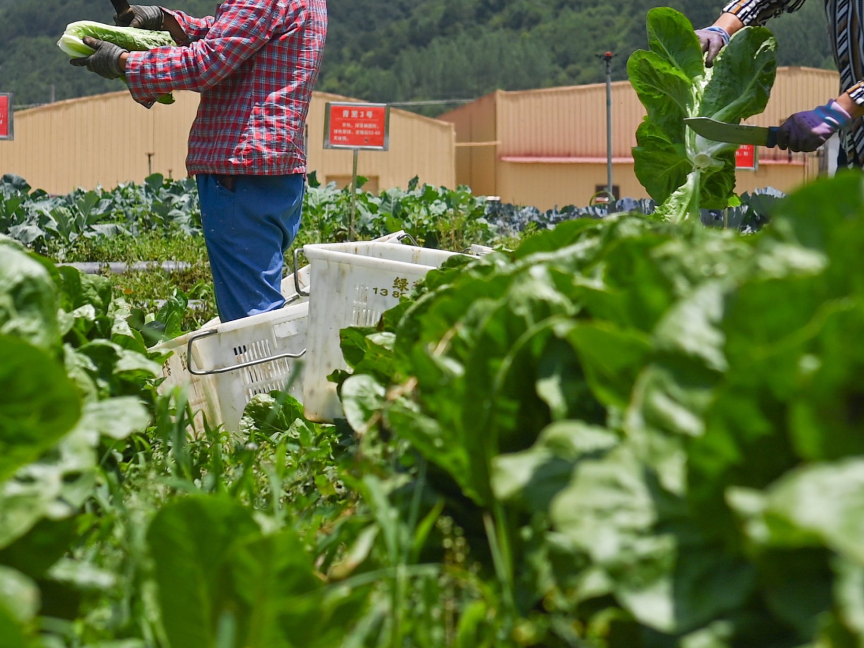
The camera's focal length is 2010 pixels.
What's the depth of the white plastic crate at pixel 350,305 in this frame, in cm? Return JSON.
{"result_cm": 483}
